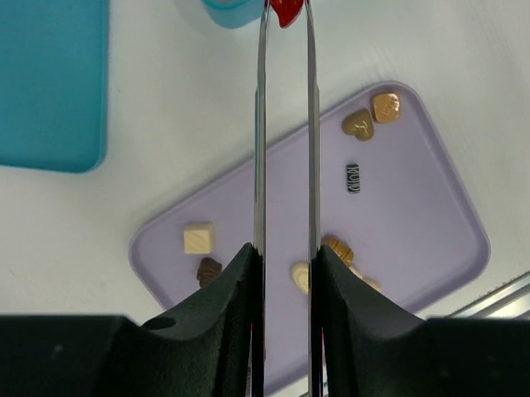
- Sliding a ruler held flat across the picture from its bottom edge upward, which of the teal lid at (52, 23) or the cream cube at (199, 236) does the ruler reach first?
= the cream cube
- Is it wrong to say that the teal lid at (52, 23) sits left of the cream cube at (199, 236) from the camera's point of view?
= no
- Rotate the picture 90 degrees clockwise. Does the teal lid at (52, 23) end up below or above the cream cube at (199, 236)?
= above
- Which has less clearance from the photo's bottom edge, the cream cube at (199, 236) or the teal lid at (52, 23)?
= the cream cube
